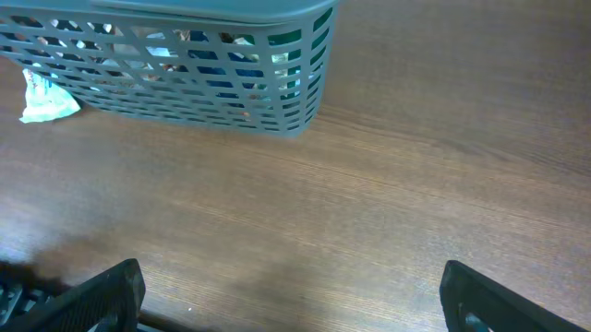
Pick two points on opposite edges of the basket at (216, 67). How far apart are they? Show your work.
Actual size ≈ 32.6 cm
Edges: (29, 68), (326, 68)
Apparent size = 326 - 29 = 297 px
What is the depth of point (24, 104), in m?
0.512
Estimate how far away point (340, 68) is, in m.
0.484
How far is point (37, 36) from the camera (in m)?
0.265
